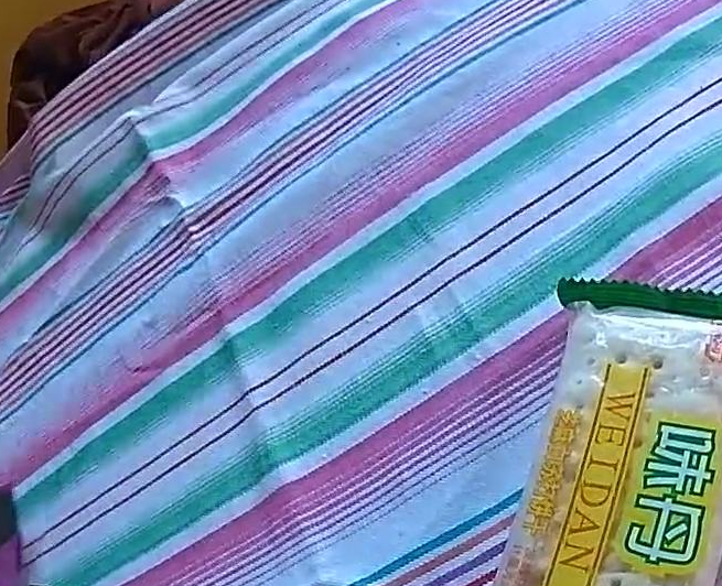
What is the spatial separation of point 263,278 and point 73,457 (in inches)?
4.14

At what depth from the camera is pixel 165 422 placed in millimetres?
232

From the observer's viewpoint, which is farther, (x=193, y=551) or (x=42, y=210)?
(x=42, y=210)

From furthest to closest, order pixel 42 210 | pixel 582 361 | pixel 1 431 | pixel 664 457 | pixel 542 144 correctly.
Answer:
pixel 42 210, pixel 1 431, pixel 542 144, pixel 582 361, pixel 664 457

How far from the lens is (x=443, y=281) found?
209 millimetres

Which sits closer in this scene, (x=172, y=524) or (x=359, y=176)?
(x=172, y=524)

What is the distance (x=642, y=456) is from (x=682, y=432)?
0.42 inches

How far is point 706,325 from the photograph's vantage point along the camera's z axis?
0.479 ft

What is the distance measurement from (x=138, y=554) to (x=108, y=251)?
144 mm

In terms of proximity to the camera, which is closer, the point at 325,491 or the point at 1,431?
the point at 325,491

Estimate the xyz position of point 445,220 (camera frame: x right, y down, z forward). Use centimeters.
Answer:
(2.8, -2.4, 22.0)

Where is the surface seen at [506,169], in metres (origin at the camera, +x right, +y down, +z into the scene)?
(0.048, -0.042, 0.219)

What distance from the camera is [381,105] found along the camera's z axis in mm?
262

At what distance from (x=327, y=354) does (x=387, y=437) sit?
3.7 centimetres

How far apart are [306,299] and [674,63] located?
15.4 centimetres

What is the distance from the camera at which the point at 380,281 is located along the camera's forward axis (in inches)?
8.66

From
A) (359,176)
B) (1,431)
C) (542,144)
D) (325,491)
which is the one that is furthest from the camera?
(1,431)

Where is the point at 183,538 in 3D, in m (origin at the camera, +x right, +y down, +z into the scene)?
(-0.058, 0.079, 0.205)

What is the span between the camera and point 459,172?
0.228 metres

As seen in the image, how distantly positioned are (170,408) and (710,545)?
183 mm

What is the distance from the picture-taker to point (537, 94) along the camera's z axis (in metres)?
0.230

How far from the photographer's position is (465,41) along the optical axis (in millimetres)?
259

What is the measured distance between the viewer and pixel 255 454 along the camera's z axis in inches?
8.20
